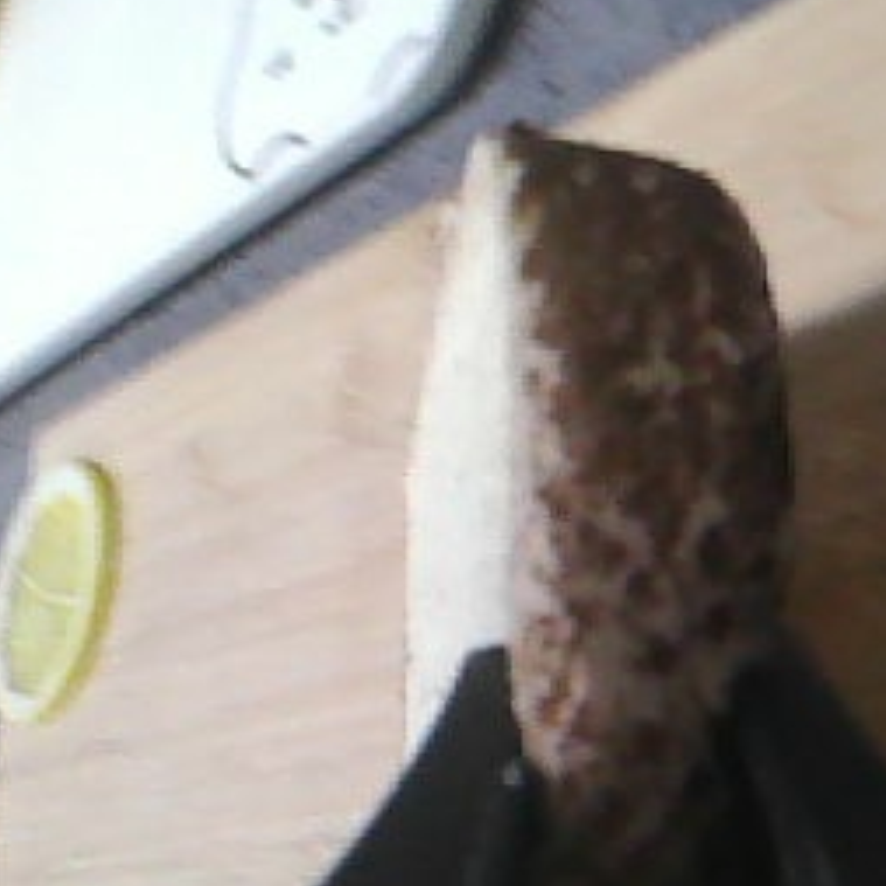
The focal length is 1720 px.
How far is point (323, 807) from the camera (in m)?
0.290
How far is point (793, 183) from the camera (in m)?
0.237
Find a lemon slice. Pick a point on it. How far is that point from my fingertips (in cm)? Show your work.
Where the fingertips would meet: at (660, 769), depth ~ 11.7 cm
Lemon slice: at (47, 600), depth ~ 39.1 cm
Ahead = object depth - fingertip depth = 39.1 - 11.7 = 27.4 cm
Right of the fingertips ~ -13.1 cm
Down from the fingertips ~ 3.7 cm
Total distance = sqrt(ahead**2 + right**2 + down**2) = sqrt(27.4**2 + (-13.1)**2 + 3.7**2) = 30.6 cm
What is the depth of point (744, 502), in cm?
10.0
